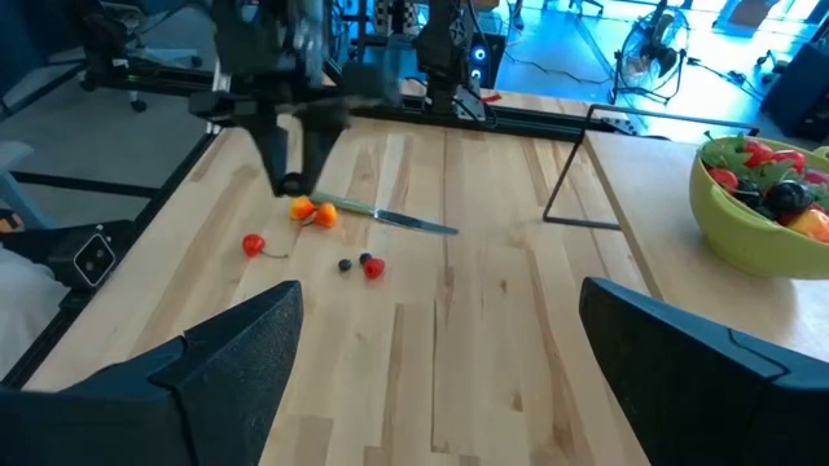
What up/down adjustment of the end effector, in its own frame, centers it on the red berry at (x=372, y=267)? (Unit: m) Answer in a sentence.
The TCP, moving up or down in the gripper's frame to center on the red berry at (x=372, y=267), needs to go 0.154 meters down.

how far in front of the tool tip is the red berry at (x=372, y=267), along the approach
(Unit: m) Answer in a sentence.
The forward distance from the fingertips along the tool axis to the red berry at (x=372, y=267) is 0.348 meters.

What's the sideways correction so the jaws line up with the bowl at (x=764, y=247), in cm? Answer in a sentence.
The horizontal offset in the image from the tool tip to the bowl at (x=764, y=247) is 24.2 centimeters to the right.

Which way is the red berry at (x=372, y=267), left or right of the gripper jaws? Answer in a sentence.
To grasp the red berry at (x=372, y=267), the jaws have to slide left.

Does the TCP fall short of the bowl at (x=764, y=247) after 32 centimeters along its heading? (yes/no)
no

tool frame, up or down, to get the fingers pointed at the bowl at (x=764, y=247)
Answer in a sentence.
For pointing at the bowl at (x=764, y=247), the required vertical shift in the gripper frame is down.

